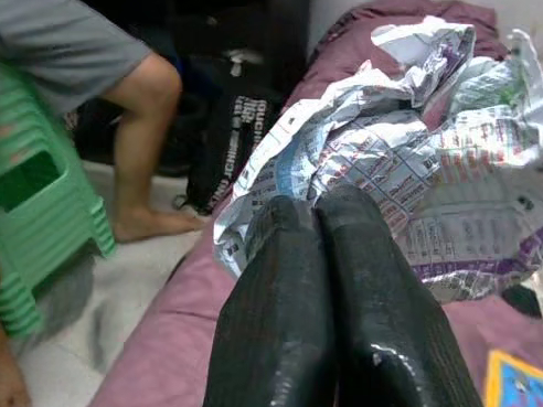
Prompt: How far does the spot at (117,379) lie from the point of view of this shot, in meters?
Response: 0.439

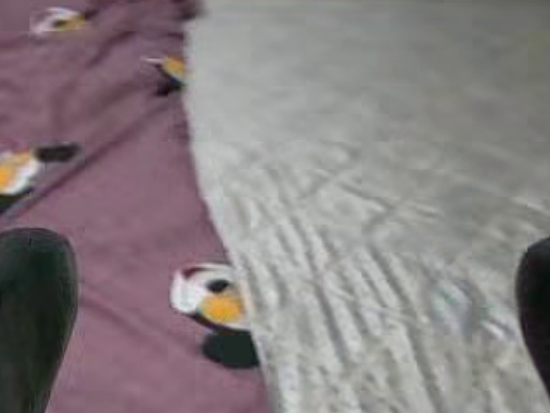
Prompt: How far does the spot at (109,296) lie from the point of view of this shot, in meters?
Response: 0.618

